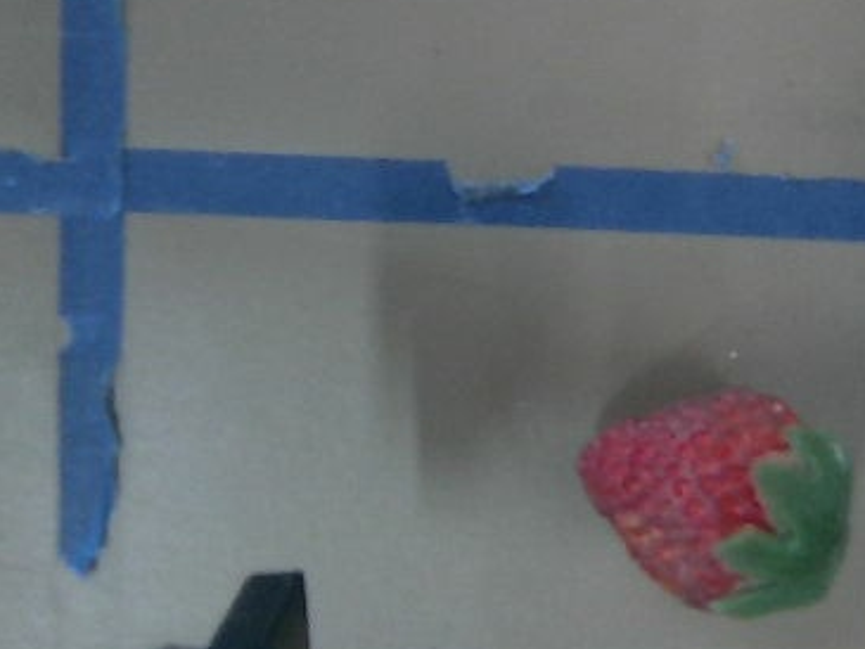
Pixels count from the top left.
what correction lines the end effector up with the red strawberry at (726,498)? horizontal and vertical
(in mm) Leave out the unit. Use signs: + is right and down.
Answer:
(11, -18)
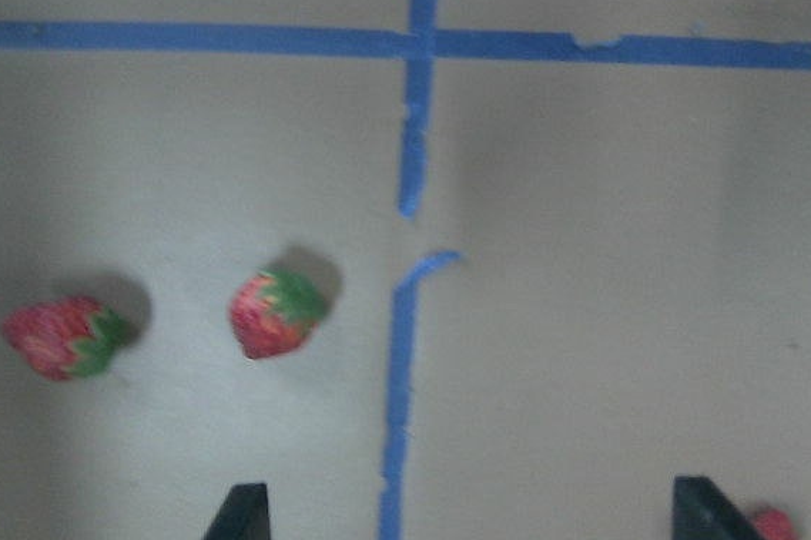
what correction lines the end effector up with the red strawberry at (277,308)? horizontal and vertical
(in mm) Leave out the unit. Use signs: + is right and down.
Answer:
(-61, -33)
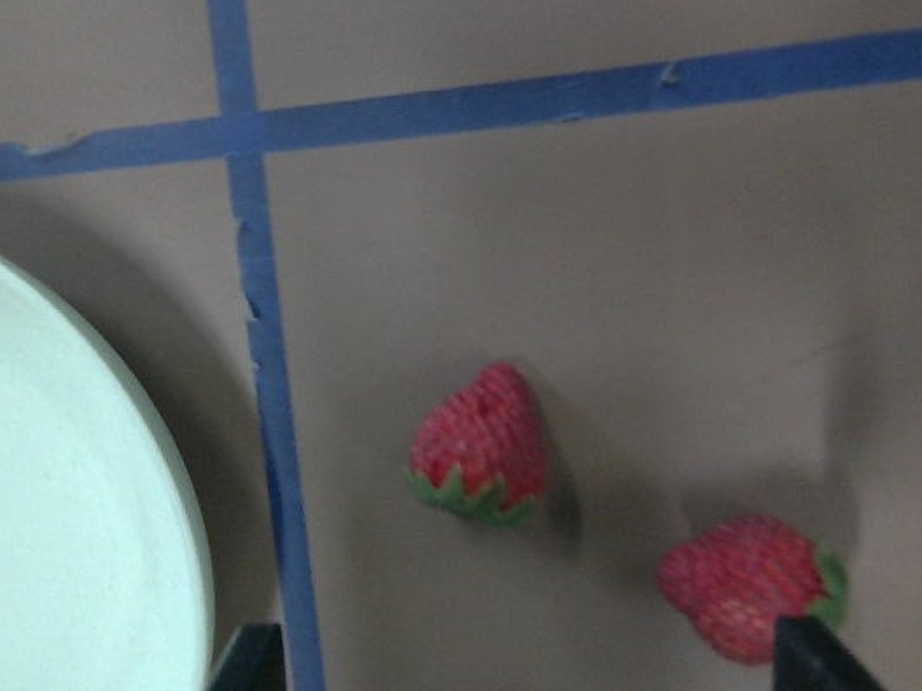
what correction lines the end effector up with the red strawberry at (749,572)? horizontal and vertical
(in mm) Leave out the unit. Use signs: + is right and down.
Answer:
(47, -11)
